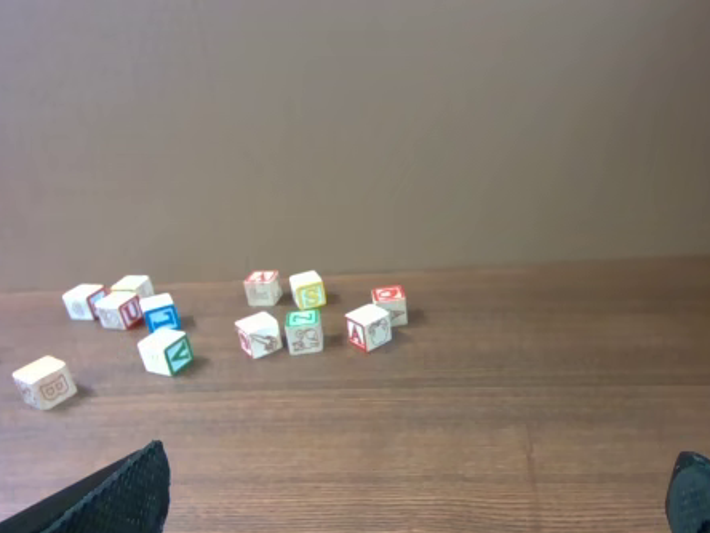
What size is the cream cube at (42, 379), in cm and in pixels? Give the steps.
Physical size ≈ 4.0 cm
Endpoints: (34, 361), (55, 404)
Size in pixels = √((55 − 34)² + (404 − 361)²) = 48 px
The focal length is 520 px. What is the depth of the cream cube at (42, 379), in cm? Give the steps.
Depth = focal length × physical size / size in pixels = 520 × 4.0 / 48 = 43.3 cm
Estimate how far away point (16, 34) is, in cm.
52.0
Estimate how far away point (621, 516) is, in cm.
29.9
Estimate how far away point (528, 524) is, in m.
0.299
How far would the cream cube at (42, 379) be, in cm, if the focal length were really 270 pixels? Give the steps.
Depth = focal length × physical size / size in pixels = 270 × 4.0 / 48 = 22.5 cm
